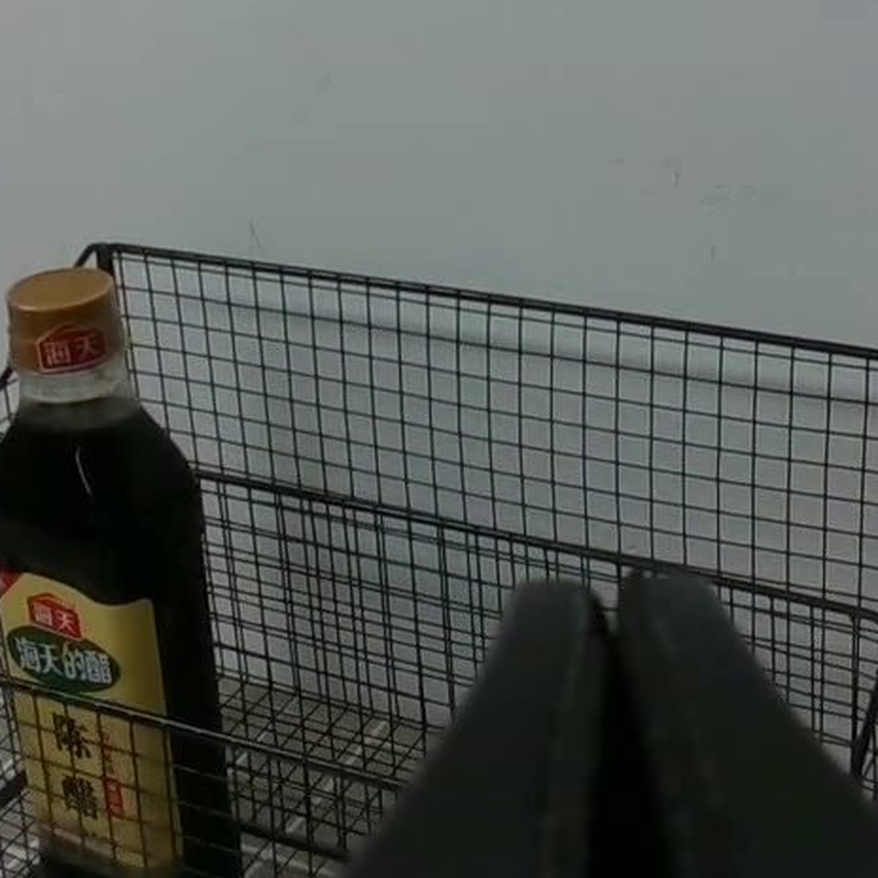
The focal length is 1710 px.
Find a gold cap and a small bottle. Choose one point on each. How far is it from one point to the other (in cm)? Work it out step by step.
Gold cap: pixel (59, 303), depth ≈ 55.2 cm
Small bottle: pixel (93, 530), depth ≈ 56.2 cm
Gap across the image ≈ 7.5 cm
Depth gap = 56.2 - 55.2 = 1.0 cm
Distance = √(gap across the image² + depth gap²) = √(7.5² + 1.0²) = 7.6 cm
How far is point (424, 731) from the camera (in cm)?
77.9
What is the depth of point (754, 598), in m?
0.689
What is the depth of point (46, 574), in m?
0.577
